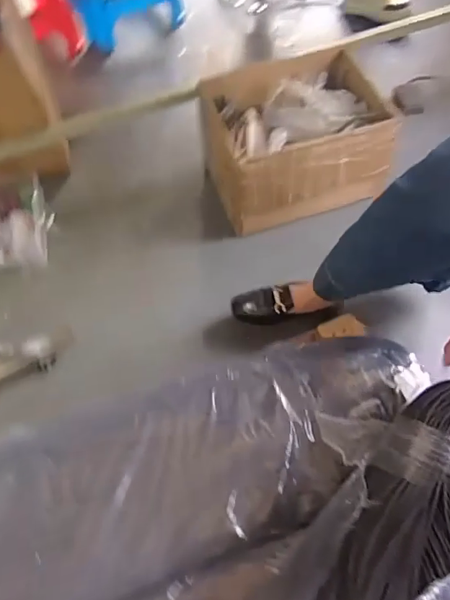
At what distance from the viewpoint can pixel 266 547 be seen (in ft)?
2.040

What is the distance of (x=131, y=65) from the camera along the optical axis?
1639 millimetres

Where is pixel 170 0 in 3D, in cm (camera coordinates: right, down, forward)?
(-19.2, -104.9, 167.2)

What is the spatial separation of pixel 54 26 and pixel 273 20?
85.3 centimetres

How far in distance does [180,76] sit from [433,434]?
153.9 centimetres

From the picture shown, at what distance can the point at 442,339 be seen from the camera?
998mm

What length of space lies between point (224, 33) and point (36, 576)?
5.951 feet

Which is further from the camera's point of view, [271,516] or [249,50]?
[249,50]

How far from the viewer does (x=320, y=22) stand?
1.790 metres

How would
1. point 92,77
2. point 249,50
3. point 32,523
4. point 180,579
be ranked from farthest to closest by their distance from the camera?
point 249,50 > point 92,77 > point 32,523 > point 180,579

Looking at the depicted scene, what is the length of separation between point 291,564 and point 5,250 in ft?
2.963

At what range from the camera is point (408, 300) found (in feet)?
3.420

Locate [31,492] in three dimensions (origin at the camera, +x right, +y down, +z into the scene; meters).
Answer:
(-0.296, 0.295, 0.677)

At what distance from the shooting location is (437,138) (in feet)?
4.513

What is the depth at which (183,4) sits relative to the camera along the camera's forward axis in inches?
67.07

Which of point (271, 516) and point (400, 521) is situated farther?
point (271, 516)

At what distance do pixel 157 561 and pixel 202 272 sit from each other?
2.640ft

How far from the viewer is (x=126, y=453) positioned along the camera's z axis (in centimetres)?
63.5

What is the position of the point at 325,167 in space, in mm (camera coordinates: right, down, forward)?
(233, -305, 1067)

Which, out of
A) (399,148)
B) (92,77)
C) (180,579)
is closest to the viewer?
(180,579)

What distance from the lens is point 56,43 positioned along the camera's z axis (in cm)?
156.5

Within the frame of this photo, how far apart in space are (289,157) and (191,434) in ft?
2.051
